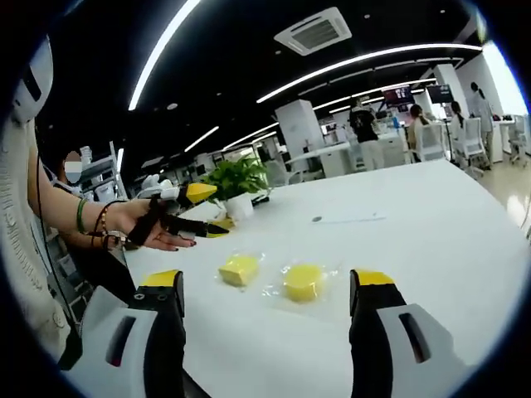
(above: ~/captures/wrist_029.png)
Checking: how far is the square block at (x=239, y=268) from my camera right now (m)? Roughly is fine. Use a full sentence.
The square block at (x=239, y=268) lies at roughly 0.4 meters from the camera.
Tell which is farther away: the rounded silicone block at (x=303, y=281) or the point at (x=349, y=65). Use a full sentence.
Of the two, the rounded silicone block at (x=303, y=281) and the point at (x=349, y=65), the farther is the point at (x=349, y=65).
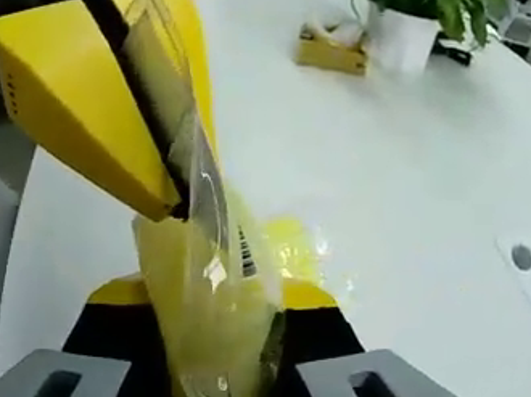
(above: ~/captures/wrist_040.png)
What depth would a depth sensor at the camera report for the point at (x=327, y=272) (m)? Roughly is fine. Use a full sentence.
The estimated depth of the point at (x=327, y=272) from the camera is 0.3 meters.
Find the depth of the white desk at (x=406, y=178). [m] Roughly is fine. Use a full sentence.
The camera sees the white desk at (x=406, y=178) at a depth of 0.4 meters.
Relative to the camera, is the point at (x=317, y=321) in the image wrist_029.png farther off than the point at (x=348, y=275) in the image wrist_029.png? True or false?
false
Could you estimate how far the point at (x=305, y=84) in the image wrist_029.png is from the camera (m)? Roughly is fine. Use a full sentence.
The distance from the camera to the point at (x=305, y=84) in the image wrist_029.png is 4.4 meters.
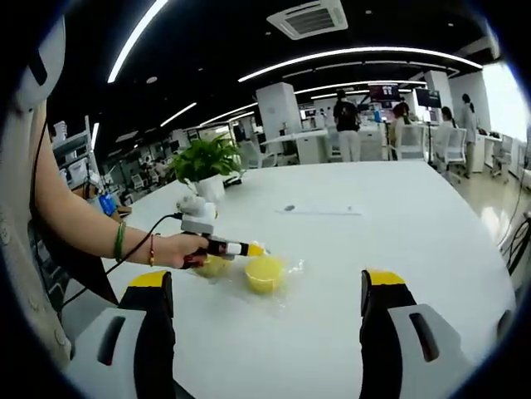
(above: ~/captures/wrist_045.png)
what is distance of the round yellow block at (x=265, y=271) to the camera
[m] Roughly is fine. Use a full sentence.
From the lens, the round yellow block at (x=265, y=271) is about 0.3 meters away.
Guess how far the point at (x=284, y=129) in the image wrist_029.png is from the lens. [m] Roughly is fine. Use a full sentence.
The point at (x=284, y=129) in the image wrist_029.png sits 5.7 meters from the camera.
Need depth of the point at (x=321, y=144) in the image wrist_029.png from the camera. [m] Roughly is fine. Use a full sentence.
In camera coordinates, the point at (x=321, y=144) in the image wrist_029.png has a depth of 5.5 meters.
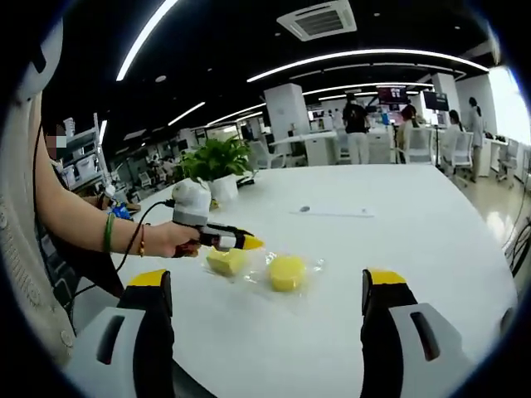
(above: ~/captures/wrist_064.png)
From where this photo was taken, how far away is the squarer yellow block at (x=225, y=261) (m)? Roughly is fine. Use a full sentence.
The picture puts the squarer yellow block at (x=225, y=261) at a depth of 0.4 meters.
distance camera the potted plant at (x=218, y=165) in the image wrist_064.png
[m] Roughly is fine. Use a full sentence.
The range from the camera to the potted plant at (x=218, y=165) in the image wrist_064.png is 0.8 meters.
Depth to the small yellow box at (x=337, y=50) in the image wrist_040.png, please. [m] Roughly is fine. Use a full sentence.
Seen from the camera, the small yellow box at (x=337, y=50) in the image wrist_040.png lies at a depth of 0.6 meters.
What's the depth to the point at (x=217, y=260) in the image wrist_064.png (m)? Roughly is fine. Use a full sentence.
The range from the camera to the point at (x=217, y=260) in the image wrist_064.png is 0.4 meters.
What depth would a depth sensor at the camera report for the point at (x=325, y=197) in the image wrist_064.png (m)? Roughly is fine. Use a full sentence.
The point at (x=325, y=197) in the image wrist_064.png appears at a camera distance of 0.7 meters.
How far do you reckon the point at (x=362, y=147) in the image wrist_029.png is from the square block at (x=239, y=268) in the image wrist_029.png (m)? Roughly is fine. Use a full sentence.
A string stretched from the point at (x=362, y=147) in the image wrist_029.png to the square block at (x=239, y=268) in the image wrist_029.png would measure 2.7 meters.
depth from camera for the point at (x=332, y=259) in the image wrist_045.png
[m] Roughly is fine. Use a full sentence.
The distance from the camera to the point at (x=332, y=259) in the image wrist_045.png comes out to 0.3 meters.
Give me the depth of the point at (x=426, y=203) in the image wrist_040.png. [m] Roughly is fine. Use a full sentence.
From where the picture was taken, the point at (x=426, y=203) in the image wrist_040.png is about 0.4 meters away.
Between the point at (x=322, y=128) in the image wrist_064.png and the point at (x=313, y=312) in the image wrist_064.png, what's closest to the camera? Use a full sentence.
Between the point at (x=322, y=128) in the image wrist_064.png and the point at (x=313, y=312) in the image wrist_064.png, the lens is nearest to the point at (x=313, y=312) in the image wrist_064.png.
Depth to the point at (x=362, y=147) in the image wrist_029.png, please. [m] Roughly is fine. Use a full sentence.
The point at (x=362, y=147) in the image wrist_029.png has a depth from the camera of 2.4 meters.
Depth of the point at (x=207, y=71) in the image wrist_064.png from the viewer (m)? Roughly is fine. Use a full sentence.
Measured from the camera, the point at (x=207, y=71) in the image wrist_064.png is 2.9 meters away.
